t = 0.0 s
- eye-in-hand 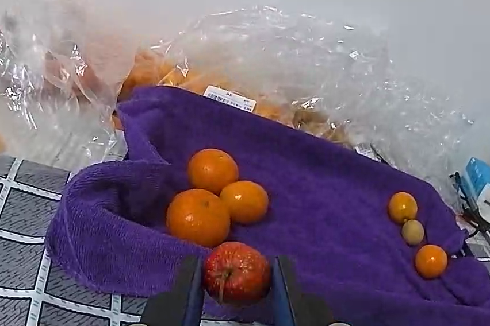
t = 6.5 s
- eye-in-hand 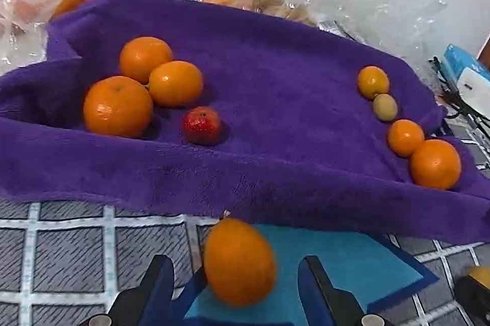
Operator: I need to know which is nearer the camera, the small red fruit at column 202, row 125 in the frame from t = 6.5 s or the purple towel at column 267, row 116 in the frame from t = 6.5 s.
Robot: small red fruit
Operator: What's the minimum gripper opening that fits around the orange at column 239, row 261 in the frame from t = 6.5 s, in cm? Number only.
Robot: 3.6
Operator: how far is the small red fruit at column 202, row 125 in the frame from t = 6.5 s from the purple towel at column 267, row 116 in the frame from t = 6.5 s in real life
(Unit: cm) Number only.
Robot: 6.1
